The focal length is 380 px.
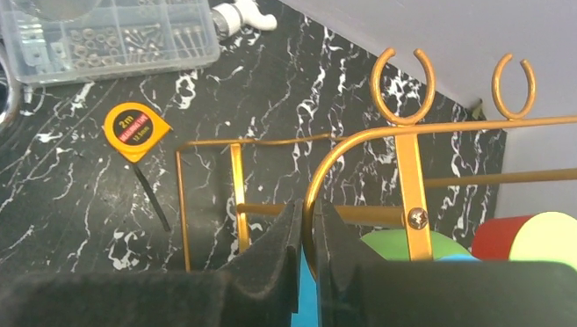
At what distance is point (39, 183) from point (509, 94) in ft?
2.112

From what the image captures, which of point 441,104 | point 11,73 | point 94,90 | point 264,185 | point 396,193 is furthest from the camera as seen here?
point 441,104

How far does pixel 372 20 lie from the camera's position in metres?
0.525

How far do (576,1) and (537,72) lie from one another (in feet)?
0.455

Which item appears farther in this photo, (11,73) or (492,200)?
(492,200)

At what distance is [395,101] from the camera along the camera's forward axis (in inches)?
23.04

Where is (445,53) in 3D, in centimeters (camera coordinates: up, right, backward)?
(16.3, 23.2, -54.4)

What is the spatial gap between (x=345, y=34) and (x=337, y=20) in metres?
0.025

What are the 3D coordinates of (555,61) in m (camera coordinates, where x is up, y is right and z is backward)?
(0.138, 0.362, -0.487)

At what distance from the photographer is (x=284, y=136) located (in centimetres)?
50.8

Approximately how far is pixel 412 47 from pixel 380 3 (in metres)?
0.099

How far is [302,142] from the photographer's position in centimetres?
51.6

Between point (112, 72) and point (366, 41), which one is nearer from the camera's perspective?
point (112, 72)

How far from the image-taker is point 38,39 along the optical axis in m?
0.386

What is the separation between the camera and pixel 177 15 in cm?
43.5

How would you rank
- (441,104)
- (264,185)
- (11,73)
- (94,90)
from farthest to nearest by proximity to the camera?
(441,104)
(264,185)
(94,90)
(11,73)

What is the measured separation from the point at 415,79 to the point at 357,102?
0.413 ft

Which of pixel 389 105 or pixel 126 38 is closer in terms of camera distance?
pixel 126 38

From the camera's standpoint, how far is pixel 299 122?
20.45 inches

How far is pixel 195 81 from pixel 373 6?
255 millimetres

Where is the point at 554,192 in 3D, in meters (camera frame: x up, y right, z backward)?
(-0.044, 0.412, -0.559)

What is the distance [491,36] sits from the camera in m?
0.483

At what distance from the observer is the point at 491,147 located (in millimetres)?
651
